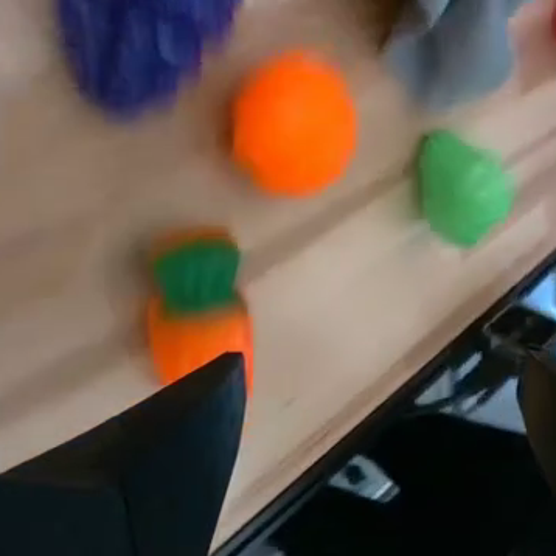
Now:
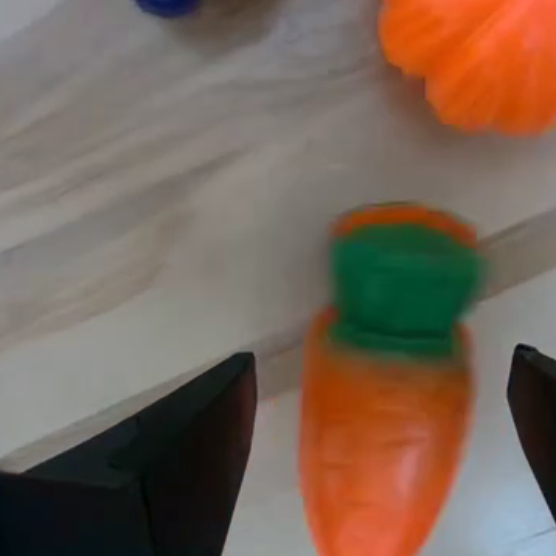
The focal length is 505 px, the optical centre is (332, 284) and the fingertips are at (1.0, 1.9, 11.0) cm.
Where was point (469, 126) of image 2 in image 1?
[273, 190]
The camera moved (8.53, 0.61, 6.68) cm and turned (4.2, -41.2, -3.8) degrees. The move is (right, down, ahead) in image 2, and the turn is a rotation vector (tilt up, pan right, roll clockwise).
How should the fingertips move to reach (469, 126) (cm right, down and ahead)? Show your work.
Same point in image 1: (273, 190)
Lens distortion: small
Without the rotation = (273, 190) rotated by (-4.2, 41.2, 3.8) degrees = (685, 224)
Shift in x = 685 - 469 = 216 px
Pixels from centre = 685 - 332 = 353 px
Depth = (focal length * move right - pixels from centre * move ahead) / shift = (505 * 8.53 - 353 * 6.68) / 216 = (4307.65 - 2358.04) / 216 = 1949.61 / 216 = 9.0 cm
Right of the camera = (x - centre x) * depth / focal length = (469 - 332) * 9.0 / 505 = 2.4 cm
Down from the camera = (y - centre y) * depth / focal length = (126 - 284) * 9.0 / 505 = -2.8 cm
Offset = (right, down, depth) - fingertips = (2.4, -2.8, 9.0) - (1.0, 1.9, 11.0) = (1.4, -4.7, -2.0) cm
Would the fingertips close on that exact spot? no
